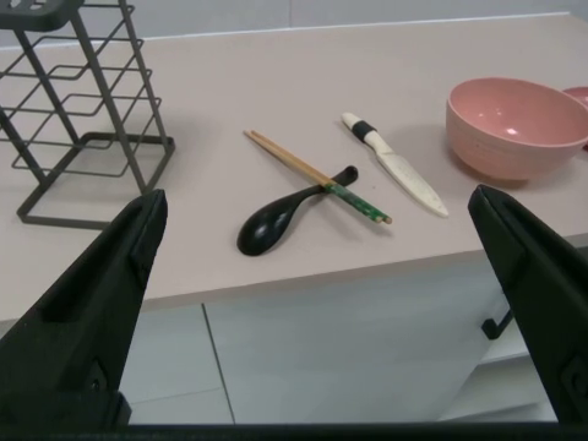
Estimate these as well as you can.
point (x=442, y=207) compared to point (x=282, y=412), nearer: Point (x=442, y=207).
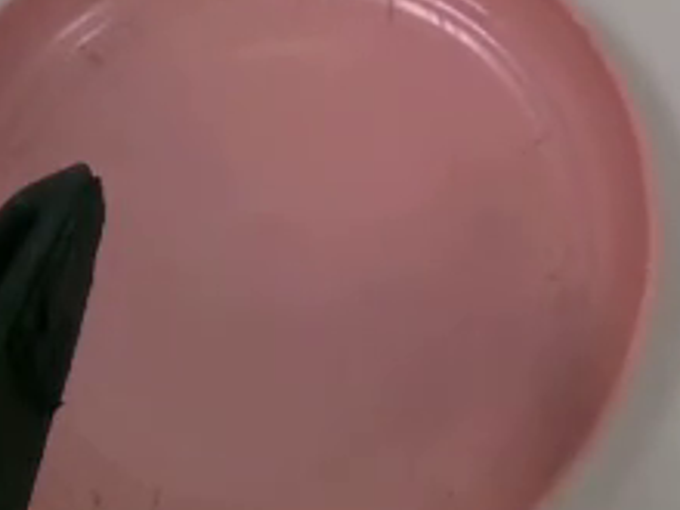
point (x=629, y=366) compared to point (x=97, y=418), nearer: Point (x=629, y=366).
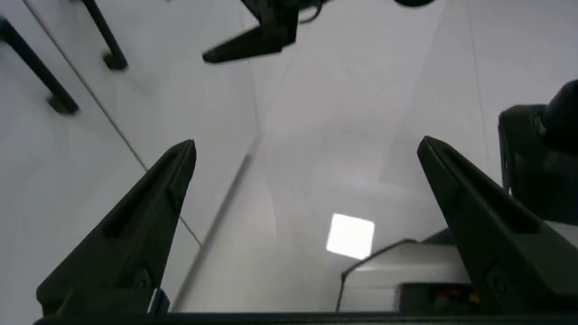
point (x=31, y=102) compared to point (x=455, y=107), nearer: Point (x=31, y=102).
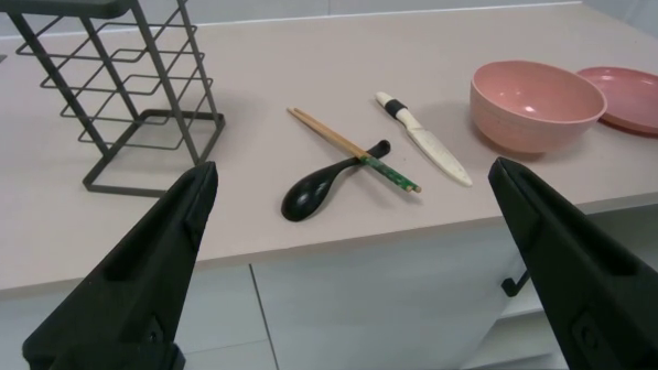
point (x=15, y=368) compared to point (x=232, y=362), nearer: Point (x=15, y=368).
